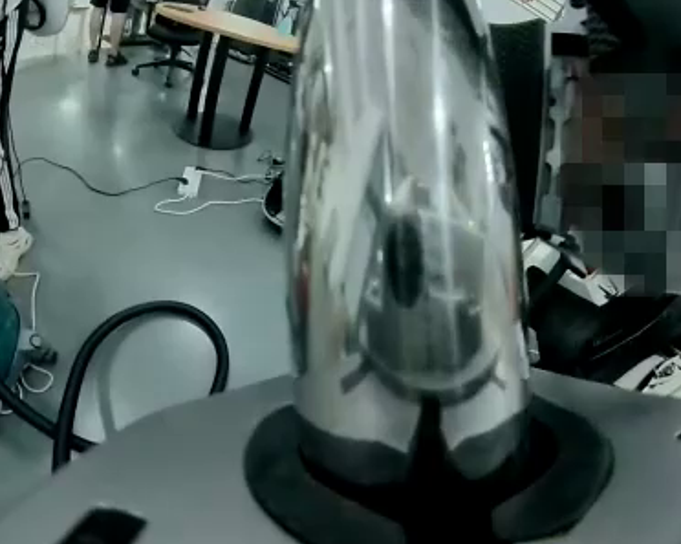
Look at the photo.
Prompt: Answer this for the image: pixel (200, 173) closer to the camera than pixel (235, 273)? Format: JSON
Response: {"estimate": false}

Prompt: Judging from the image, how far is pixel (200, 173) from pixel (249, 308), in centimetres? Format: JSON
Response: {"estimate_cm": 88}

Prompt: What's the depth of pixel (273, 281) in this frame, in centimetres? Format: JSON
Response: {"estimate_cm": 124}

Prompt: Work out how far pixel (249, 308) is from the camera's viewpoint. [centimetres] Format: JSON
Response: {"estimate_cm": 112}

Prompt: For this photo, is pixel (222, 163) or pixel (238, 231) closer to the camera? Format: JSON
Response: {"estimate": "pixel (238, 231)"}

